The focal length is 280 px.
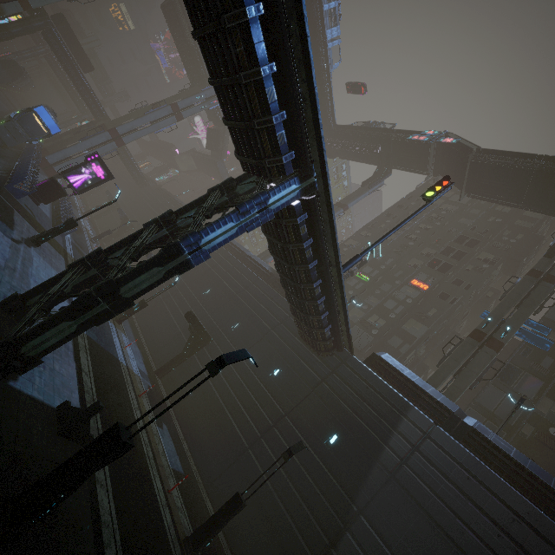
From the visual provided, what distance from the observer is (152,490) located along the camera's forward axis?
35.3ft

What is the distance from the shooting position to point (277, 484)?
586 inches

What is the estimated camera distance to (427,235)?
4003cm

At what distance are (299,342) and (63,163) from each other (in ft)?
122

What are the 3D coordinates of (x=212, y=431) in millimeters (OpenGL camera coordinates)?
(-4194, -9993, -18016)

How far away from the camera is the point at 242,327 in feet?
77.8

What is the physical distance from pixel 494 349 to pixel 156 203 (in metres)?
50.9

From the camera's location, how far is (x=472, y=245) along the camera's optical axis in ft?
120

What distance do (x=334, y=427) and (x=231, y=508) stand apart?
25.1 feet

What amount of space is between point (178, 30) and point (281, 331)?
2118 inches

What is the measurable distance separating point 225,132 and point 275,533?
60.8m

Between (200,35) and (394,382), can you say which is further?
(394,382)

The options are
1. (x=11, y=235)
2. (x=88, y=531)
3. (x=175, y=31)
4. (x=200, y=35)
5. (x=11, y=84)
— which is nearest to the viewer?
(x=88, y=531)

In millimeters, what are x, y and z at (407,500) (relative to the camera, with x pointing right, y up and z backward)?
(6198, -10675, -13266)

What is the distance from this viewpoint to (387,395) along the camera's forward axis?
16.6m

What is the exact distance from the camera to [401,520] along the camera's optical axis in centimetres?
1282

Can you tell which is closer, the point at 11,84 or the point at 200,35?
the point at 200,35

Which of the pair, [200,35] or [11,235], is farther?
[11,235]

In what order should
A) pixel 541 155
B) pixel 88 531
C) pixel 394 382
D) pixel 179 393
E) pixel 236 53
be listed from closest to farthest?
1. pixel 88 531
2. pixel 236 53
3. pixel 394 382
4. pixel 179 393
5. pixel 541 155

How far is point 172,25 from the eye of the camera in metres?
45.6

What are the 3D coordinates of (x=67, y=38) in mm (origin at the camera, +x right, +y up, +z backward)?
(-35001, 39765, -46188)

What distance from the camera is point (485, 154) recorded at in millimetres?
29859

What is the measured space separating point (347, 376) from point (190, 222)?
13.6m
